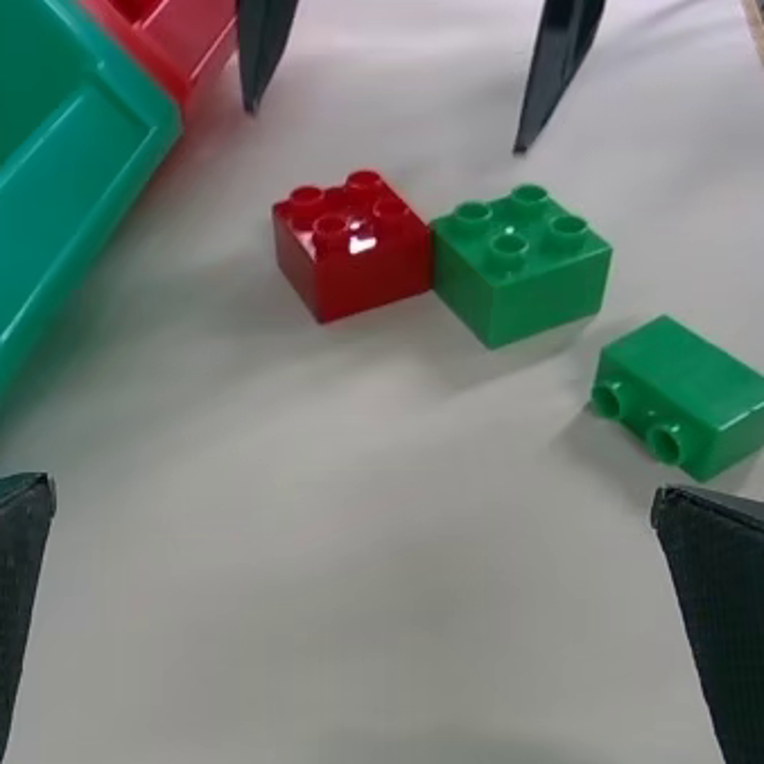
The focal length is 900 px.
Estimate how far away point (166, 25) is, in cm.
26.3
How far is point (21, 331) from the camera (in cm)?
19.0
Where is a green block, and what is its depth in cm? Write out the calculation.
Position in the image: (697, 405)
Opposite edges: (603, 350), (758, 447)
Apparent size = sqrt((758 - 603)**2 + (447 - 350)**2) = 183 px
True size ~ 3.7 cm
Distance from the camera = focal length * true size / apparent size = 900 * 3.7 / 183 = 18.2 cm
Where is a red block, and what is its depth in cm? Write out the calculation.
Position in the image: (351, 247)
Opposite edges: (282, 265), (422, 221)
Apparent size = sqrt((422 - 282)**2 + (265 - 221)**2) = 147 px
True size ~ 3.9 cm
Distance from the camera = focal length * true size / apparent size = 900 * 3.9 / 147 = 23.9 cm
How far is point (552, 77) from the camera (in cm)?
25.3
